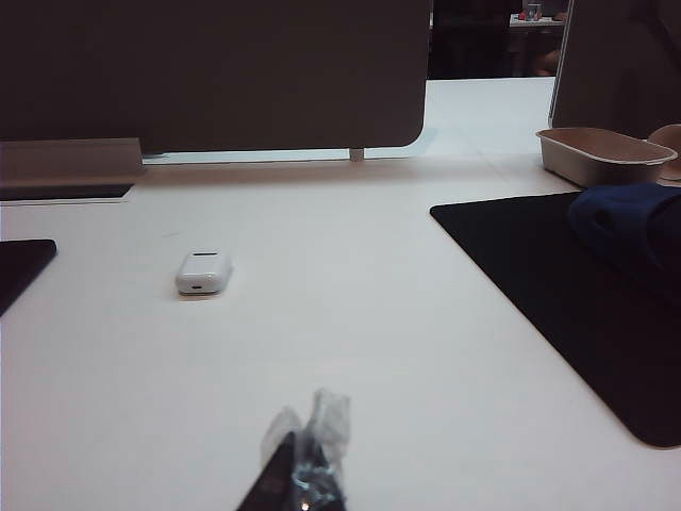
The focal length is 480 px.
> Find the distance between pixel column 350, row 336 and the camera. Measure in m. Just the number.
0.376
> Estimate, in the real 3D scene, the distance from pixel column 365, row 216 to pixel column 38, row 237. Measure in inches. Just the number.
14.4
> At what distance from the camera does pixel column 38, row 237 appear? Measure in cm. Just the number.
53.9
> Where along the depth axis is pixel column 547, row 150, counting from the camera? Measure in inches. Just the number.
27.3
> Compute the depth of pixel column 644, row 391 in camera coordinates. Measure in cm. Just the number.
31.9
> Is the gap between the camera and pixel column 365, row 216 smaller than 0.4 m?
No.
